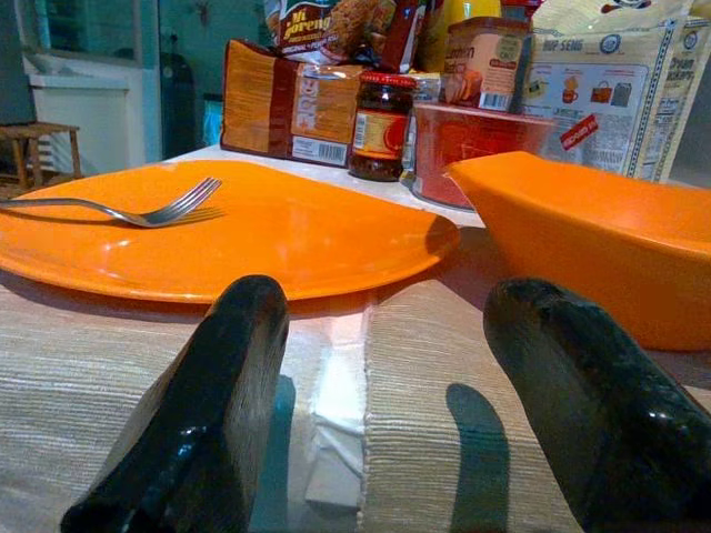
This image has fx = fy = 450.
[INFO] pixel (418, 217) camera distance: 28.6 centimetres
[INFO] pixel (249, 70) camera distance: 50.5 centimetres
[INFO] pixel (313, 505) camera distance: 14.0 centimetres
